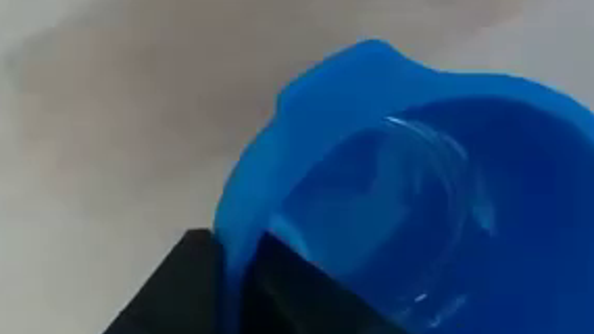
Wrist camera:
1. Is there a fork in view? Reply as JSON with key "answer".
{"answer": "no"}
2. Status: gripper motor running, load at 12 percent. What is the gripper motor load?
The gripper motor load is 12 percent.
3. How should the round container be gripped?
Pinch its rim gently with one finger inside and one outside, keeping it level.
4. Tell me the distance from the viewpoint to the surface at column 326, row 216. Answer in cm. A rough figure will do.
Approx. 13cm
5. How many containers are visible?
There is one container visible.
